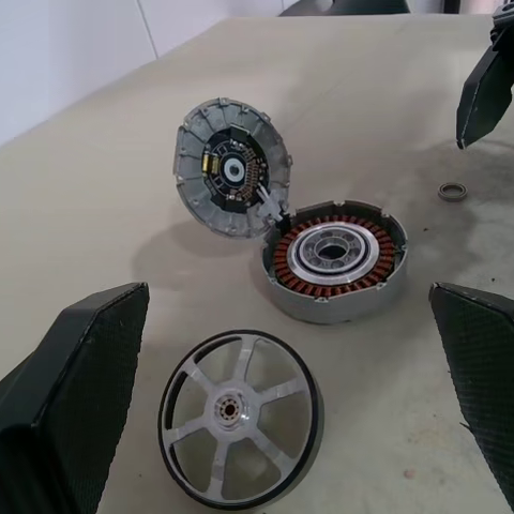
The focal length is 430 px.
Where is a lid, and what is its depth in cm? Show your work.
Position in the image: (233, 161)
Opposite edges: (224, 234), (240, 101)
Apparent size = √((240 − 224)² + (234 − 101)²) = 134 px
Actual size ≈ 8.3 cm
Depth = focal length × actual size / apparent size = 430 × 8.3 / 134 = 26.6 cm
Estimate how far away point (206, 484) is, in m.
0.195
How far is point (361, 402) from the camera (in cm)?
21.4
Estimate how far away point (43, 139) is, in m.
0.536
